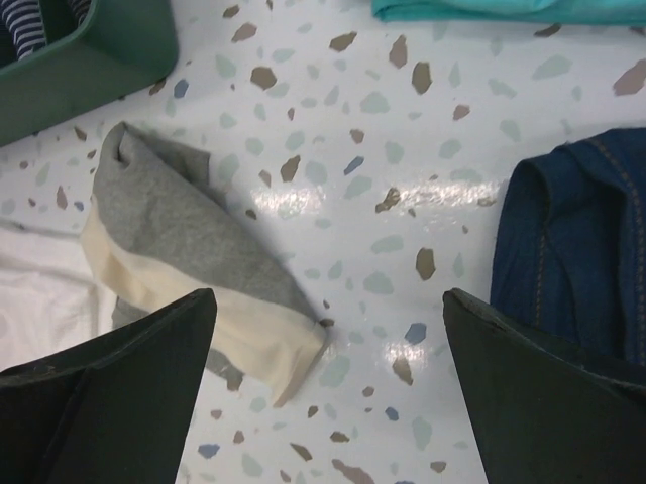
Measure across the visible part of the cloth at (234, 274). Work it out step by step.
True span ~ 19.2 cm
Edges: (95, 178), (325, 337)
Span in pixels = sqrt((325 - 95)**2 + (337 - 178)**2) = 280 px
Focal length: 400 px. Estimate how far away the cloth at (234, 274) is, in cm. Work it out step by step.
Distance = focal length * true span / span in pixels = 400 * 19.2 / 280 = 27.4 cm
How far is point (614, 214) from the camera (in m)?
0.188
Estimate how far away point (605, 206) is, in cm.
19.1
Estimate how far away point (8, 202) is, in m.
0.364
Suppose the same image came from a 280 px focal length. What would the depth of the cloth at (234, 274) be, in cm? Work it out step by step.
Distance = focal length * true span / span in pixels = 280 * 19.2 / 280 = 19.2 cm
